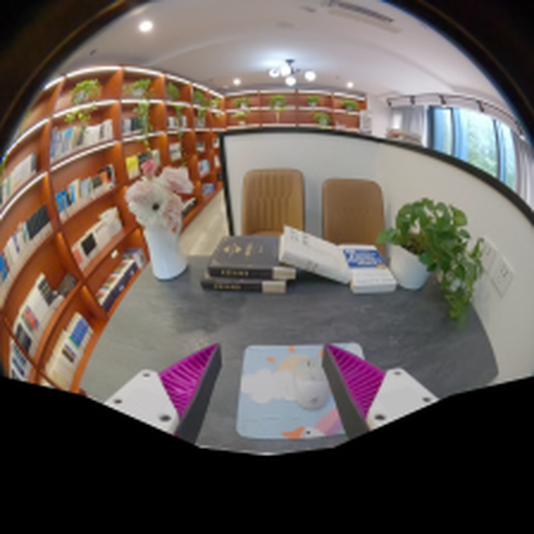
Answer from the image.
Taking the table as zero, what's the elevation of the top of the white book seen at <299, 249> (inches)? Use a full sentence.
Measured up from the table, the highest point of the white book seen at <299, 249> is at 4.3 inches.
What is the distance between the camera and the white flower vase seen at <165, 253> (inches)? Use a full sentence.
The range from the camera to the white flower vase seen at <165, 253> is 23.3 inches.
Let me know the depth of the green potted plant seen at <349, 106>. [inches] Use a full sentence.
The camera sees the green potted plant seen at <349, 106> at a depth of 128.6 inches.
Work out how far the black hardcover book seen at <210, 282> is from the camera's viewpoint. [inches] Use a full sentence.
The black hardcover book seen at <210, 282> lies at roughly 22.3 inches from the camera.
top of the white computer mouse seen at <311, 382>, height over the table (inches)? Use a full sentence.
The top of the white computer mouse seen at <311, 382> is 1.5 inches above the table.
